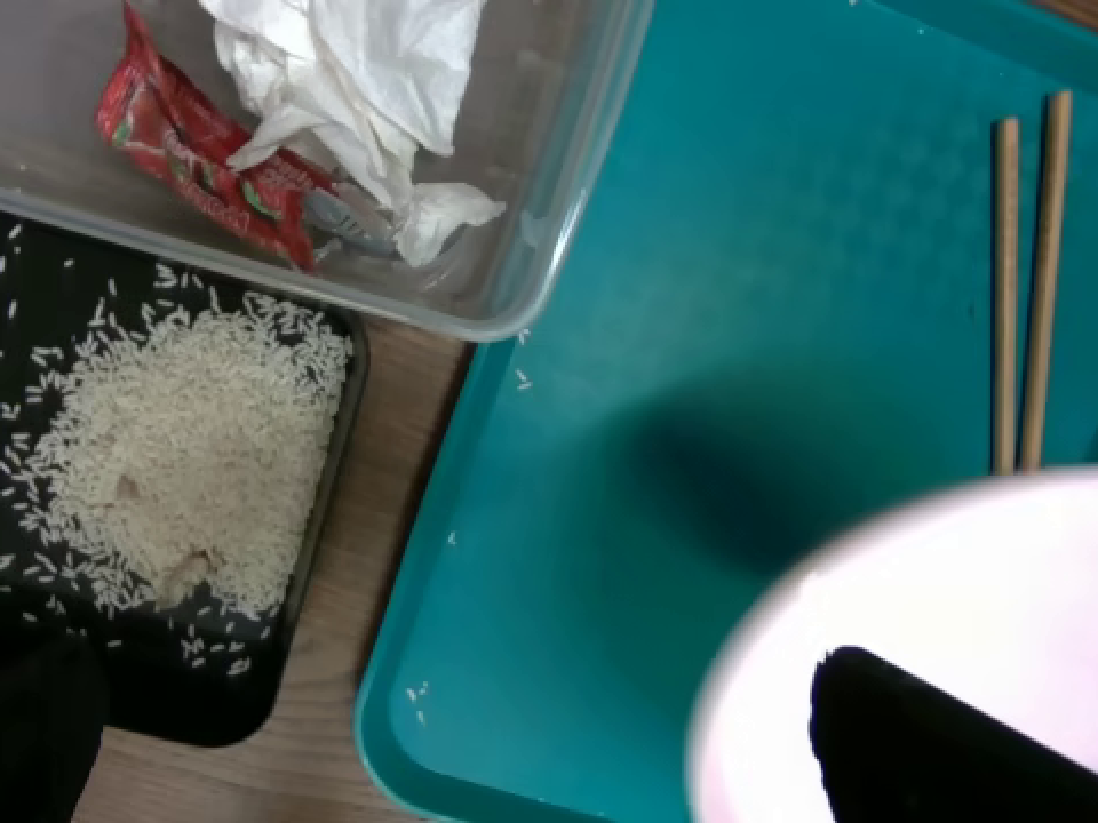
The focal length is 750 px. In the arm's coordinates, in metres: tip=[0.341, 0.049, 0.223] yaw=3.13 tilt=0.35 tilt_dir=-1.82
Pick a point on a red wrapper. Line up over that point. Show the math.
Red wrapper: pixel (163, 124)
Going straight down, the gripper lands at: (417, 431)
Offset right in the image ≈ -0.087 m
Offset up in the image ≈ 0.113 m
Image right, in the arm's axes = (cos(yaw), sin(yaw)) = (cos(3.13), sin(3.13)) = (-1.000, 0.012)
Image up, in the arm's axes = (-sin(yaw), cos(yaw)) = (-0.012, -1.000)
Move = offset right × image right + offset up × image up = -0.087 × (-1.000, 0.012) + 0.113 × (-0.012, -1.000) = (0.086, -0.114) m
Target = tip + move = (0.341, 0.049) + (0.086, -0.114) = (0.427, -0.065) m
Length of the move = √(0.086² + (-0.114)²) = 0.143 m
Lined up to begin with (within 0.02 m)? 0.143 ≥ 0.02, so no
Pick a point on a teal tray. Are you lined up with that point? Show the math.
Teal tray: pixel (751, 357)
Going straight down, the gripper lands at: (417, 431)
Offset right in the image ≈ 0.147 m
Offset up in the image ≈ 0.033 m
Image right, in the arm's axes = (cos(yaw), sin(yaw)) = (cos(3.13), sin(3.13)) = (-1.000, 0.012)
Image up, in the arm's axes = (-sin(yaw), cos(yaw)) = (-0.012, -1.000)
Move = offset right × image right + offset up × image up = 0.147 × (-1.000, 0.012) + 0.033 × (-0.012, -1.000) = (-0.147, -0.031) m
Target = tip + move = (0.341, 0.049) + (-0.147, -0.031) = (0.194, 0.018) m
Length of the move = √((-0.147)² + (-0.031)²) = 0.150 m
Lined up (within 0.02 m)? 0.150 ≥ 0.02, so no
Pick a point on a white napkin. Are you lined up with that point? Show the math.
White napkin: pixel (351, 67)
Going straight down, the gripper lands at: (417, 431)
Offset right in the image ≈ -0.024 m
Offset up in the image ≈ 0.134 m
Image right, in the arm's axes = (cos(yaw), sin(yaw)) = (cos(3.13), sin(3.13)) = (-1.000, 0.012)
Image up, in the arm's axes = (-sin(yaw), cos(yaw)) = (-0.012, -1.000)
Move = offset right × image right + offset up × image up = -0.024 × (-1.000, 0.012) + 0.134 × (-0.012, -1.000) = (0.022, -0.134) m
Target = tip + move = (0.341, 0.049) + (0.022, -0.134) = (0.363, -0.085) m
Length of the move = √(0.022² + (-0.134)²) = 0.136 m
Lined up (within 0.02 m)? 0.136 ≥ 0.02, so no
